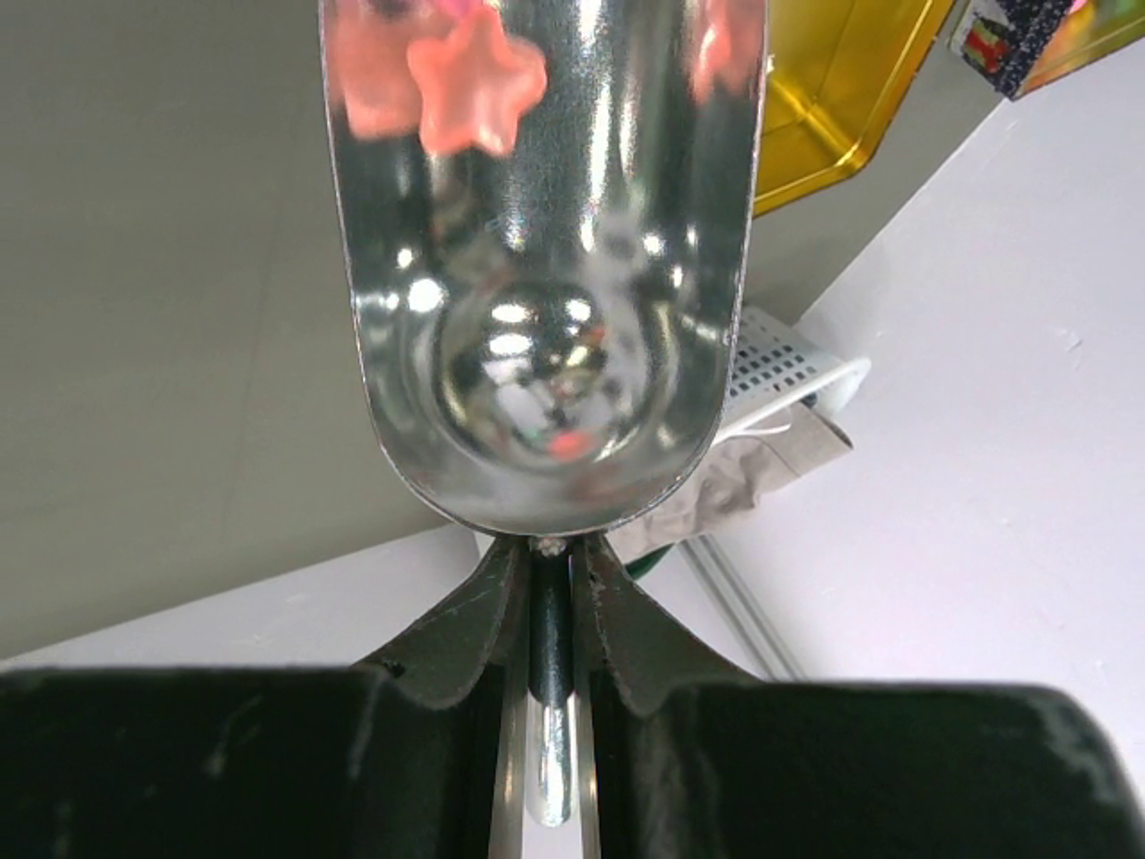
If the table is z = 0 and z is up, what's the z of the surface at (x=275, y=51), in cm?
0.0 centimetres
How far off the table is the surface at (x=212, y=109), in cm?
0.0 centimetres
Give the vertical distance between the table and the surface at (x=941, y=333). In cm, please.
10.1 centimetres
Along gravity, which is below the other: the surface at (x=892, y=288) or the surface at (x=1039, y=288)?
The surface at (x=892, y=288)
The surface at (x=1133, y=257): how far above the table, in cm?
14.9 centimetres
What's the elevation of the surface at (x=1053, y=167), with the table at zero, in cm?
6.3 centimetres
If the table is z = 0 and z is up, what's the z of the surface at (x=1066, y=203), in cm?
9.0 centimetres
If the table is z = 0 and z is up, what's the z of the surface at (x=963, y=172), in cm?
1.6 centimetres
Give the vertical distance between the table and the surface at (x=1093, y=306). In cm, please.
15.9 centimetres
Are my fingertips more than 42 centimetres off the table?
No
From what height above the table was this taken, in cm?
23.0 centimetres
